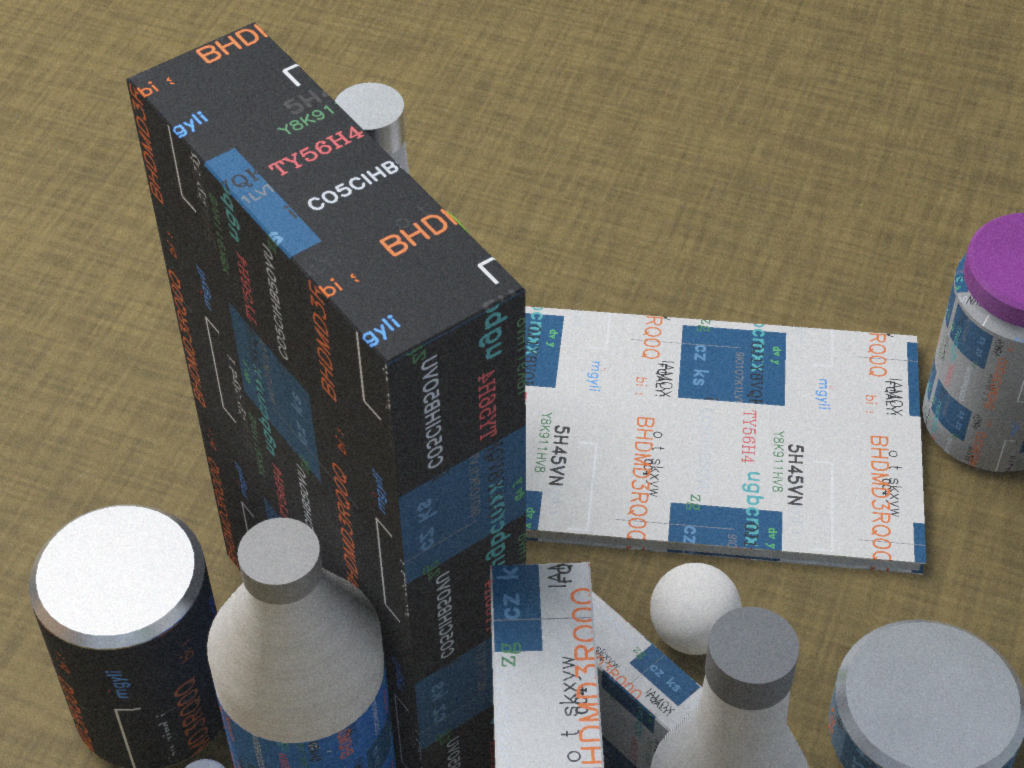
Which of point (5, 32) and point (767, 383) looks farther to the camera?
point (5, 32)

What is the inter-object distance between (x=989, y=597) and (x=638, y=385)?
0.685ft

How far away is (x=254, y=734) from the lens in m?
0.73

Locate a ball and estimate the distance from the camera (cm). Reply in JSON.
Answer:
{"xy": [691, 605], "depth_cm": 86.0}

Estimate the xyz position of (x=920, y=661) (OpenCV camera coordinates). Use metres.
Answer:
(0.184, 0.125, 0.846)

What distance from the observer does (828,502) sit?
0.94 m

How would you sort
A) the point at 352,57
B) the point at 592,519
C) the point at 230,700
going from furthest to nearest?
1. the point at 352,57
2. the point at 592,519
3. the point at 230,700

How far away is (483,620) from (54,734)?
0.778ft

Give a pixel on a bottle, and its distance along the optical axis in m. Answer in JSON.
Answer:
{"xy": [299, 660], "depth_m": 0.702}

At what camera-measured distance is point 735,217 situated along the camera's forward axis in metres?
1.08

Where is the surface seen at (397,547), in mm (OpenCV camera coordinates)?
(-42, 60, 687)

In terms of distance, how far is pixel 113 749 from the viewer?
837 millimetres

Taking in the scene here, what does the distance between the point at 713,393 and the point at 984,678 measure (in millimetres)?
218

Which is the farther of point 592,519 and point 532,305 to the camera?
point 532,305

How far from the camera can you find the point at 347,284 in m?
0.63

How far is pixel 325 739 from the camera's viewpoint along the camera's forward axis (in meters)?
0.73

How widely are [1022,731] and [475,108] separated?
0.51 meters

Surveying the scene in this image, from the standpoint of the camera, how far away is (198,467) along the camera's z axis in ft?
3.17

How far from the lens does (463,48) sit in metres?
1.18
